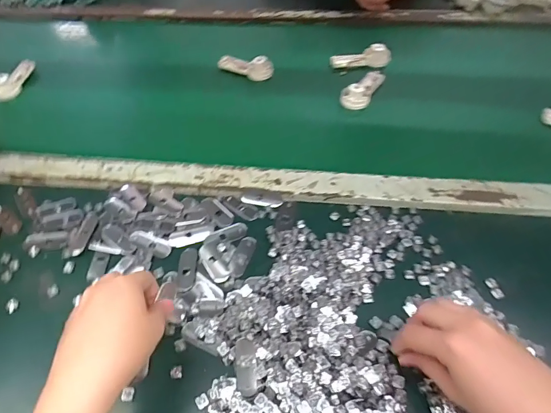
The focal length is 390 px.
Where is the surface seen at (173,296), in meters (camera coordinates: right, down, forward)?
(-0.104, 0.092, 0.391)

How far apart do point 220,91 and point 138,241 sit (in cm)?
36.4

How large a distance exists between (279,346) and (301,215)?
0.155 metres

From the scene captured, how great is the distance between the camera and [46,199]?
0.469 m

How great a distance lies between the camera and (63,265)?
41.7 centimetres

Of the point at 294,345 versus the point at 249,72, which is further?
the point at 249,72

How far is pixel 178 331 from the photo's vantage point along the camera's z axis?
1.222 ft

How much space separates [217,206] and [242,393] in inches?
8.27

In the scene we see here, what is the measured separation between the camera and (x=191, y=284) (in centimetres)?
40.1

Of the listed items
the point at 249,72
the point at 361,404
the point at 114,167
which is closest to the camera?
the point at 361,404

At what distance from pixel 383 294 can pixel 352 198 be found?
0.410ft

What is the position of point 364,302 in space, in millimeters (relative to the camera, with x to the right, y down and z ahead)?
(88, 96, 391)

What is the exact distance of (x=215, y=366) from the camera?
0.352 metres

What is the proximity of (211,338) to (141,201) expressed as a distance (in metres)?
0.194

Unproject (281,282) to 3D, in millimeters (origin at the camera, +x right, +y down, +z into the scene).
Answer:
(6, 78, 400)

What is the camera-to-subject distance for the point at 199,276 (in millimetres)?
408

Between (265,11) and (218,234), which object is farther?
(265,11)

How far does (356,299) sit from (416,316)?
2.61 inches

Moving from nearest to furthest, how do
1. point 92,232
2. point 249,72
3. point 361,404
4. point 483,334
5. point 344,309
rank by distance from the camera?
point 483,334 → point 361,404 → point 344,309 → point 92,232 → point 249,72

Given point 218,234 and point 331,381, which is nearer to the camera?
point 331,381

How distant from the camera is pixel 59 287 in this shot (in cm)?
40.1

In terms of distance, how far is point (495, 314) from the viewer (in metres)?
0.377

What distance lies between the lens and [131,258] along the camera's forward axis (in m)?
0.419
